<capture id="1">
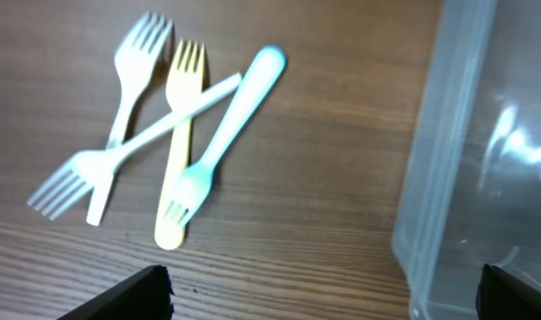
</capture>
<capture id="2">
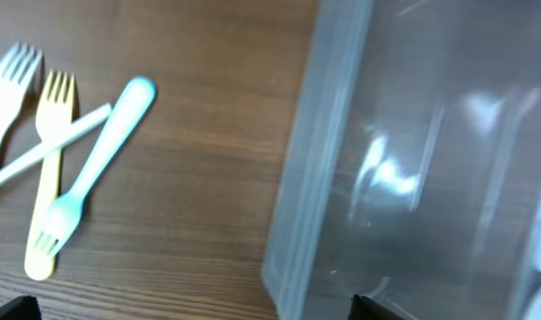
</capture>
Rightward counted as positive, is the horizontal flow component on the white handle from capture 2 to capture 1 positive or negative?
Positive

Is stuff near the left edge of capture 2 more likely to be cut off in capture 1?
No

